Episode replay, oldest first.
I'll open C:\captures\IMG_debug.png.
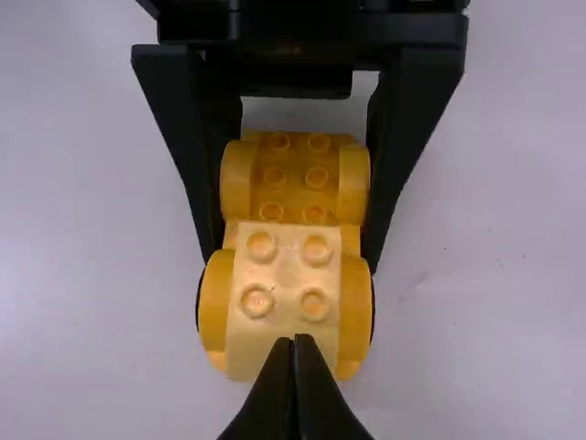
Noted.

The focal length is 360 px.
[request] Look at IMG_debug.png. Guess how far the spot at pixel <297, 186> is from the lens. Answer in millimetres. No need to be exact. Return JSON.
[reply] {"answer_mm": 130}
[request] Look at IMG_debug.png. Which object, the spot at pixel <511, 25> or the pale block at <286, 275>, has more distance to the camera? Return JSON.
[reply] {"answer": "spot at pixel <511, 25>"}
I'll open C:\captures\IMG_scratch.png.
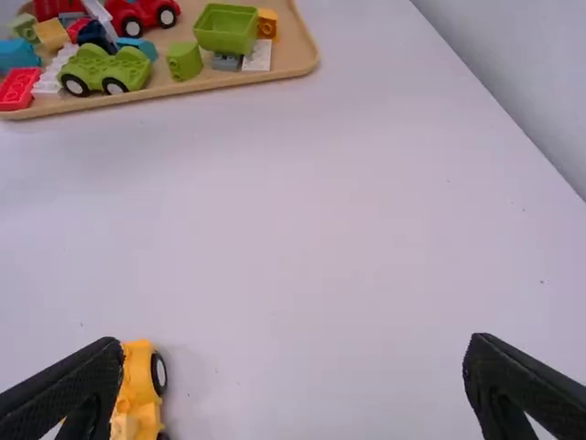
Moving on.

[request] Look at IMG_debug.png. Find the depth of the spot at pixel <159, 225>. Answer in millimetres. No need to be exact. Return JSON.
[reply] {"answer_mm": 159}
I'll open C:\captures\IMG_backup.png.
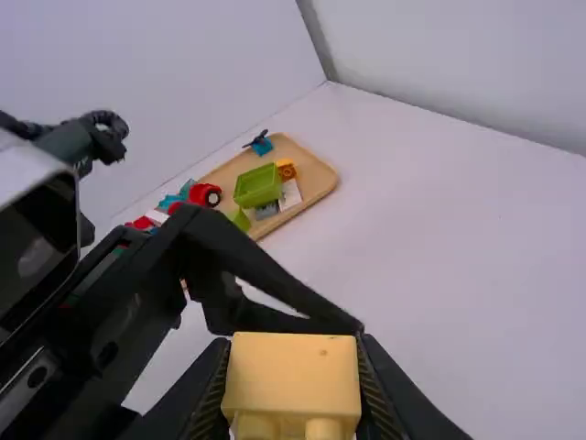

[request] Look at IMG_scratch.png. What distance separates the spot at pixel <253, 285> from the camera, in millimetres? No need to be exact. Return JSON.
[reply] {"answer_mm": 281}
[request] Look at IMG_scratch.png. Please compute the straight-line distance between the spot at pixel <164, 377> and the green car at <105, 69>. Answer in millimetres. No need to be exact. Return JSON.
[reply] {"answer_mm": 337}
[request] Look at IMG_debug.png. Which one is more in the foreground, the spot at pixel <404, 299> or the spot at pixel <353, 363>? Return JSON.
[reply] {"answer": "spot at pixel <353, 363>"}
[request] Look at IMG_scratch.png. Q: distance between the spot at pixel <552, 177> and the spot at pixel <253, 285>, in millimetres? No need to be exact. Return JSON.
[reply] {"answer_mm": 302}
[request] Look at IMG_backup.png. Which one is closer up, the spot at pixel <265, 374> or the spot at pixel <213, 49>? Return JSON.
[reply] {"answer": "spot at pixel <265, 374>"}
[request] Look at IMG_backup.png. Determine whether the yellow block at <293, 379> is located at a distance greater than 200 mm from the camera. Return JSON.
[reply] {"answer": false}
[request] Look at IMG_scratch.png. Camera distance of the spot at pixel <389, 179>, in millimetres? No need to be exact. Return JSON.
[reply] {"answer_mm": 341}
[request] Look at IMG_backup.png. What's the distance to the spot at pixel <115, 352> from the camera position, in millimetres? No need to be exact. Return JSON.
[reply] {"answer_mm": 118}
